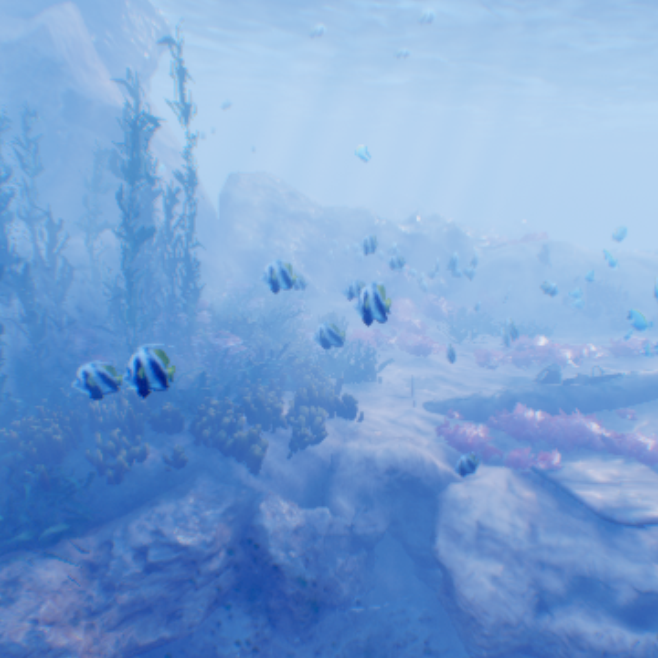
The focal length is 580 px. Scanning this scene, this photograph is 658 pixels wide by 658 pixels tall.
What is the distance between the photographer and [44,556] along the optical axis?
865 centimetres

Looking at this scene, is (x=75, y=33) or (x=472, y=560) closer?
(x=472, y=560)

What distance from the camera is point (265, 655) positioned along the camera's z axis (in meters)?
10.3

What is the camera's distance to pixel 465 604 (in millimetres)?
9565

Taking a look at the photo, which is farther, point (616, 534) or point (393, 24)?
point (393, 24)

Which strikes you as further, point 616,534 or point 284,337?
point 284,337

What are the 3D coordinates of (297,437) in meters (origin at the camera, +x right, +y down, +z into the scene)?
(-0.63, 2.24, 11.75)

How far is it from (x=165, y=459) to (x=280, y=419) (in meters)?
2.58

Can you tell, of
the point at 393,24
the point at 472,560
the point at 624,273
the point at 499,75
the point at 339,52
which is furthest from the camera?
the point at 499,75

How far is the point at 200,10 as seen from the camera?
96.3 ft

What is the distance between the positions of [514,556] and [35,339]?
1068 centimetres

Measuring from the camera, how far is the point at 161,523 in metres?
9.44

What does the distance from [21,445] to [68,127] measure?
13690mm

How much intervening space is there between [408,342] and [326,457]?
32.3 ft

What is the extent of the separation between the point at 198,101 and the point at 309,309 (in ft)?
188

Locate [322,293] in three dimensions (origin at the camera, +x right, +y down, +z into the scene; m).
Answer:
(-0.23, -1.39, 24.70)

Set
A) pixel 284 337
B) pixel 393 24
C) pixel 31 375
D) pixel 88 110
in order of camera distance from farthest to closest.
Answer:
pixel 393 24 > pixel 88 110 > pixel 284 337 > pixel 31 375

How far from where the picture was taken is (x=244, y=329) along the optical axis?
637 inches

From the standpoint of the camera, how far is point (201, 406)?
11601 millimetres

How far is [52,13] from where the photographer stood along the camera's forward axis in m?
20.5

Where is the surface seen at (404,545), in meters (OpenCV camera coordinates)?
(1.55, 4.44, 11.56)

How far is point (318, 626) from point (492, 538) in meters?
3.81

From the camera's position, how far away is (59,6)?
22.0 metres
